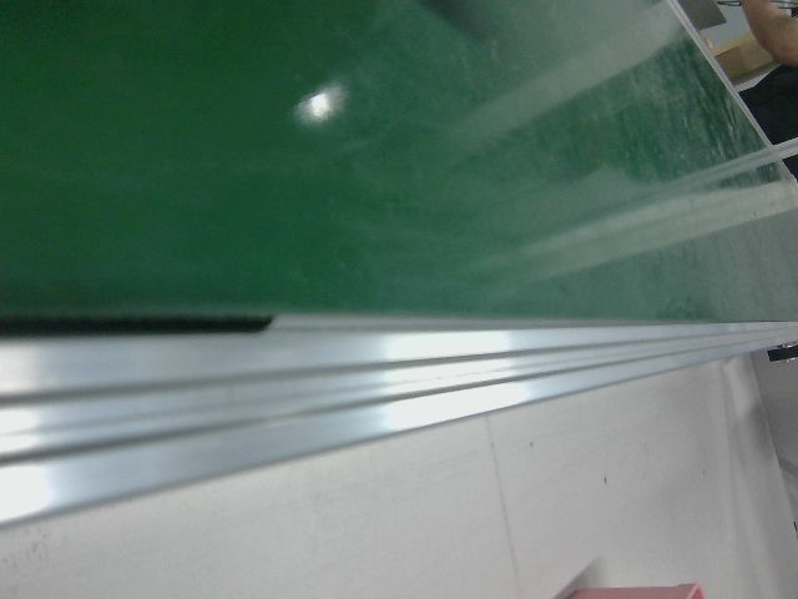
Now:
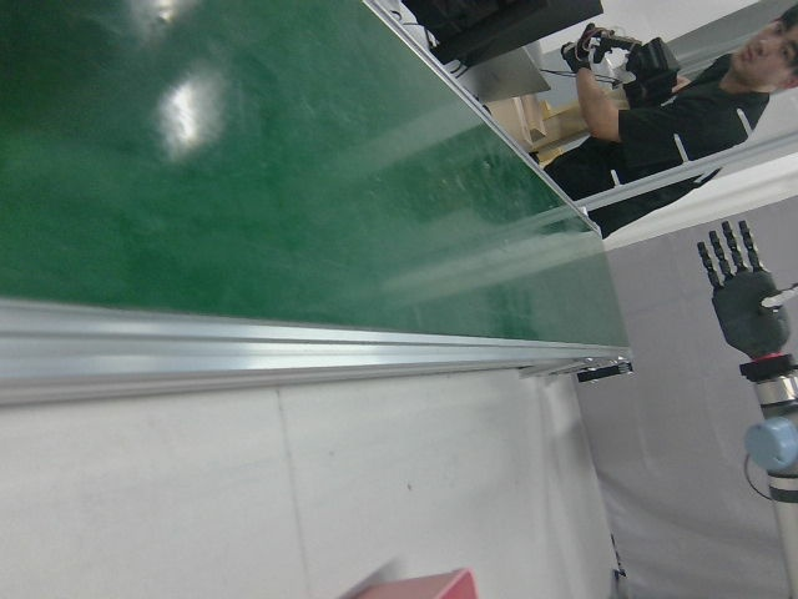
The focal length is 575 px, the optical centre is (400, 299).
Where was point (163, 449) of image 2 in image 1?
[380, 443]
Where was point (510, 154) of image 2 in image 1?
[727, 96]
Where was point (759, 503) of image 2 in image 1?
out of view
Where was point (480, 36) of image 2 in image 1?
out of view
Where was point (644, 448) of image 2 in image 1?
out of view
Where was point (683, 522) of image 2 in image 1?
out of view
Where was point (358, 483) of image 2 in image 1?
[557, 476]
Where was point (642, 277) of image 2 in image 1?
out of view
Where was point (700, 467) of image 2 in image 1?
out of view
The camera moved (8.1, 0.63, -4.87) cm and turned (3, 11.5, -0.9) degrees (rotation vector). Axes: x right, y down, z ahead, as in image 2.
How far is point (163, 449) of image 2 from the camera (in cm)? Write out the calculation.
In image 1: (380, 443)
Lens distortion: small
Without the rotation = (380, 443) rotated by (-3, -11.5, 0.9) degrees = (258, 479)
Parallax in x = 258 - 163 = 95 px
Pixels from centre = 258 - 400 = -142 px
Depth = (focal length * move right - pixels from centre * move ahead) / parallax = (575 * 8.1 - (-142) * (-4.87)) / 95 = (4657.5 - 691.54) / 95 = 3965.96 / 95 = 41.7 cm
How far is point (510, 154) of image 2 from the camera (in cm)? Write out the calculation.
In image 1: (727, 96)
Lens distortion: small
Without the rotation = (727, 96) rotated by (-3, -11.5, 0.9) degrees = (587, 149)
Parallax in x = 587 - 510 = 77 px
Pixels from centre = 587 - 400 = 187 px
Depth = (focal length * move right - pixels from centre * move ahead) / parallax = (575 * 8.1 - 187 * (-4.87)) / 77 = (4657.5 - (-910.69)) / 77 = 5568.19 / 77 = 72.3 cm
